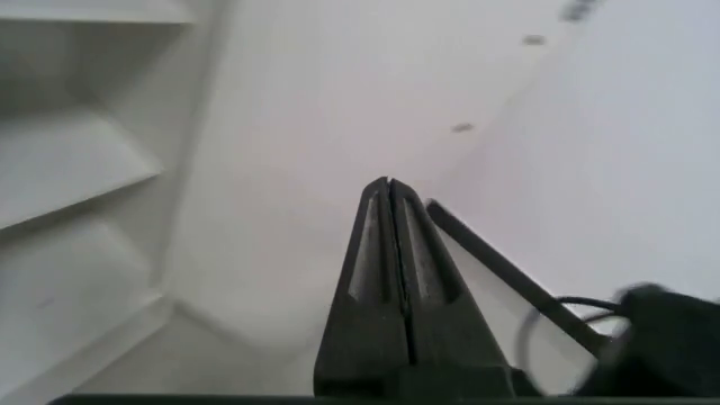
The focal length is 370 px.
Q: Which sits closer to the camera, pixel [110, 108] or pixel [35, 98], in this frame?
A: Depth-wise, of pixel [110, 108] and pixel [35, 98], the nearer is pixel [35, 98].
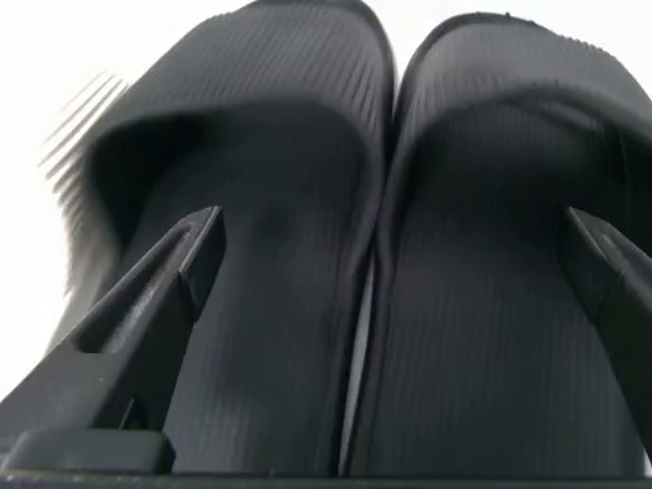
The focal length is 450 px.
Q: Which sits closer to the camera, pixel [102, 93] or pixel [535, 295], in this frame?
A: Depth-wise, of pixel [102, 93] and pixel [535, 295], the nearer is pixel [535, 295].
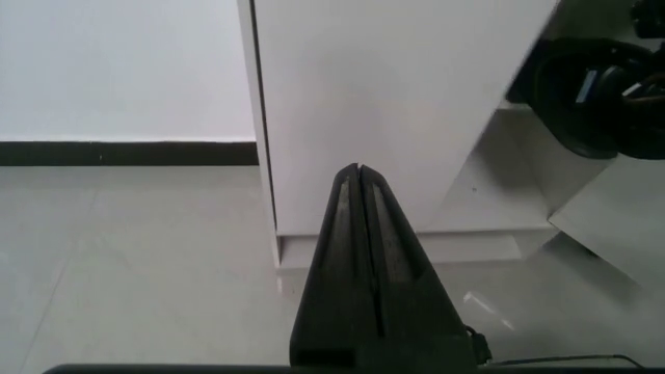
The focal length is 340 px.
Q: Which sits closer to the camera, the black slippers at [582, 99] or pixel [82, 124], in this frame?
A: Depth-wise, of the black slippers at [582, 99] and pixel [82, 124], the nearer is the black slippers at [582, 99].
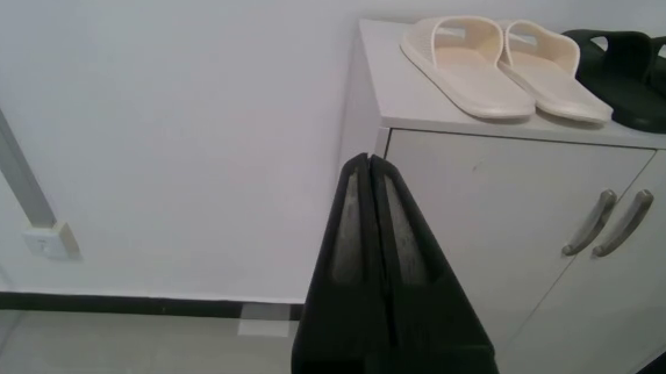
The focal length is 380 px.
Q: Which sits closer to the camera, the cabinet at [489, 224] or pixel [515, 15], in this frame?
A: Depth-wise, of the cabinet at [489, 224] and pixel [515, 15], the nearer is the cabinet at [489, 224].
